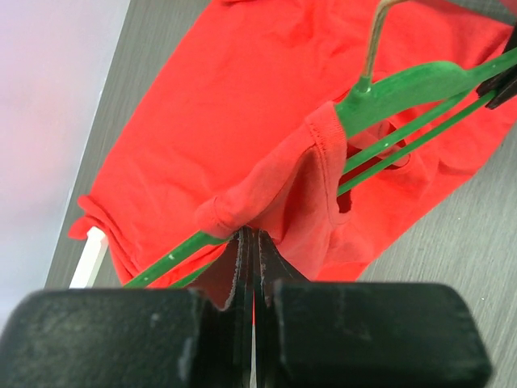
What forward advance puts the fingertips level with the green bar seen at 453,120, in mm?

approx. 103 millimetres

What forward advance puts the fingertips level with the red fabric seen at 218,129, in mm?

approx. 301 millimetres

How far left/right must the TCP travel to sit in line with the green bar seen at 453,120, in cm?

right: 14.4 centimetres

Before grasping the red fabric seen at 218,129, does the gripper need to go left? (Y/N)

Y

